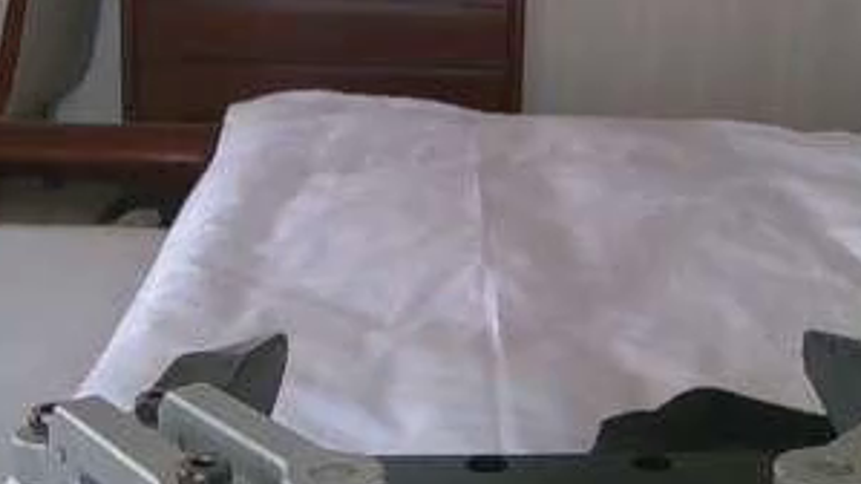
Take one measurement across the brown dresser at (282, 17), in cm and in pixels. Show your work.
Physical size ≈ 112.2 cm
Edges: (125, 17), (522, 17)
Apparent size = 522 - 125 = 397 px
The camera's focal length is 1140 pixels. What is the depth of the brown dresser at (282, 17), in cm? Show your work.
Distance = focal length * physical size / apparent size = 1140 * 112.2 / 397 = 322.2 cm
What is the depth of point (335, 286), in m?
0.98
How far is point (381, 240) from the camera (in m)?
1.09
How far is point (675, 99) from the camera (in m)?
3.82
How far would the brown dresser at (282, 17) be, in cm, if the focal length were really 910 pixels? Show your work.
Distance = focal length * physical size / apparent size = 910 * 112.2 / 397 = 257.2 cm
